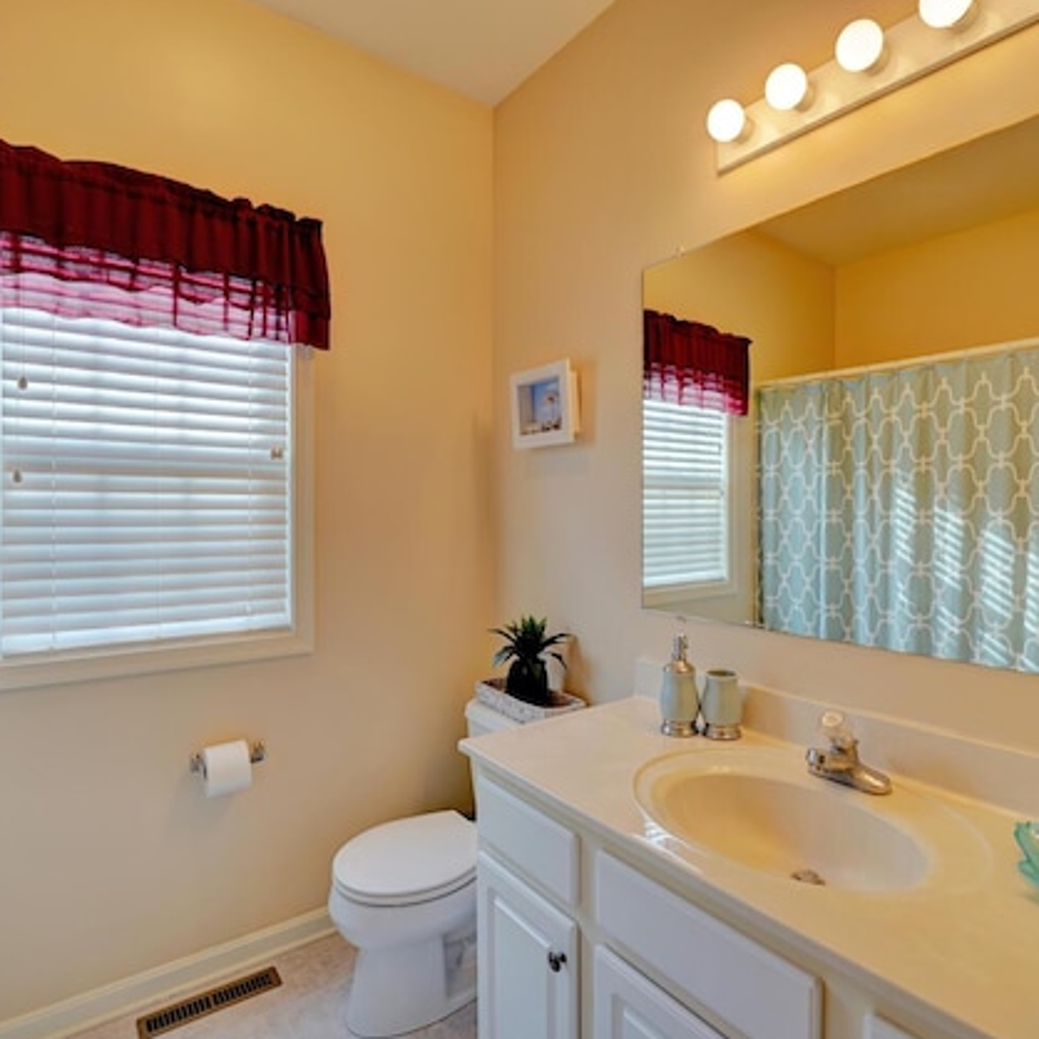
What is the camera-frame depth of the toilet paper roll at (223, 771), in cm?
169.5
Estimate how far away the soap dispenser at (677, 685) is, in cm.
137.1
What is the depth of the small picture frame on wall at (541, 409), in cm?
192.6
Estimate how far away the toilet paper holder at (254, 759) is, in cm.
179.3
